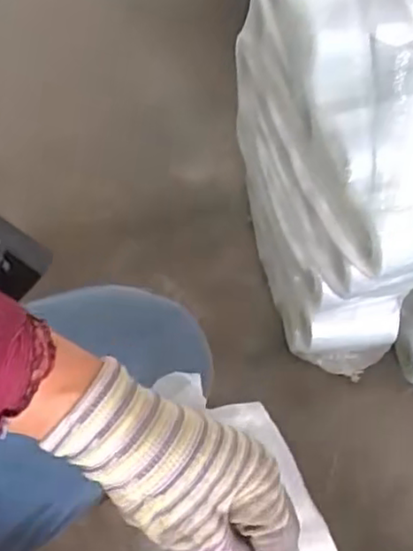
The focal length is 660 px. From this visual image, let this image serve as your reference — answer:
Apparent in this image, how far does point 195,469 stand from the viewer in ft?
0.916

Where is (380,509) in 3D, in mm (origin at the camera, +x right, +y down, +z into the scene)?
(207, 280, 751)

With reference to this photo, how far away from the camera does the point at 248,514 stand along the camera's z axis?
28.7cm

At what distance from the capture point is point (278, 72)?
72.4 cm

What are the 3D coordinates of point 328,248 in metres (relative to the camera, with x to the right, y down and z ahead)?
(0.120, -0.023, 0.652)

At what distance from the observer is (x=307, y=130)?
2.056 ft

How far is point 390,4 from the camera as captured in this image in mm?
597

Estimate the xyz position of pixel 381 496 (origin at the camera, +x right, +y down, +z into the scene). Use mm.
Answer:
(210, 266, 759)

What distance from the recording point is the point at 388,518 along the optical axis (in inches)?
29.32

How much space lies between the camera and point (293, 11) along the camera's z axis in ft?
2.203

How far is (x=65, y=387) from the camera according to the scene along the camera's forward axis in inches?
10.81

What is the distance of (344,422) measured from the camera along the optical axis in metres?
0.806
